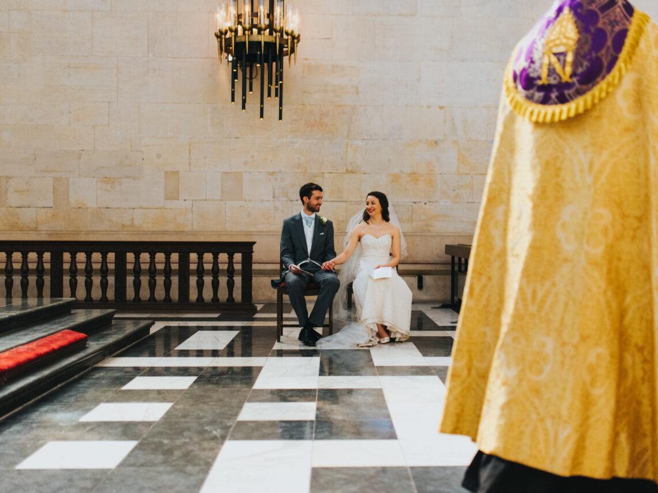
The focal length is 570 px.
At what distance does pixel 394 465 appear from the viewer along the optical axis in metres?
2.34

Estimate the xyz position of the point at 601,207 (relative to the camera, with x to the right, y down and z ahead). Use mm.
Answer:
(742, -106, 1561)

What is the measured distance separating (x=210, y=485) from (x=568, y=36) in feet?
6.35

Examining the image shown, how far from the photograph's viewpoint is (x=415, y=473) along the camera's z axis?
2246 mm

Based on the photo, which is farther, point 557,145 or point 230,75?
point 230,75

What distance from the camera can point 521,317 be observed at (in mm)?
1598

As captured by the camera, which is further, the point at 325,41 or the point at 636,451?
the point at 325,41

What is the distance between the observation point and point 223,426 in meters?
2.83

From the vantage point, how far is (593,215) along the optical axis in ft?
5.13

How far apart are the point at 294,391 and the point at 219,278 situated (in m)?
4.51

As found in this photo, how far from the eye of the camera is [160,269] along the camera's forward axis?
761 cm

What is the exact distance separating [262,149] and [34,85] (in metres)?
3.23

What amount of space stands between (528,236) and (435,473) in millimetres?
1123

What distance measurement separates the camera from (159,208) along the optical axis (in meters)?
7.96

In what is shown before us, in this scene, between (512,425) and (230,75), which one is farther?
(230,75)

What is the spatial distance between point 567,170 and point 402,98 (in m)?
6.66

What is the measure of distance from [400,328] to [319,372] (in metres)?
1.30

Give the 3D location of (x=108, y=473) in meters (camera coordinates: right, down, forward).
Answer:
(-0.86, 0.89, 2.25)

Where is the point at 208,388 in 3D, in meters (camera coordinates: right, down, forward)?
(-0.75, 0.88, 3.55)

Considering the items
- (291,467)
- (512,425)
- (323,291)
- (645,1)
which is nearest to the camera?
(512,425)

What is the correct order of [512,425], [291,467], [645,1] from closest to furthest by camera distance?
[512,425]
[291,467]
[645,1]

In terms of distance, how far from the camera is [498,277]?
1.74 m

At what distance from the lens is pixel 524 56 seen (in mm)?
1714
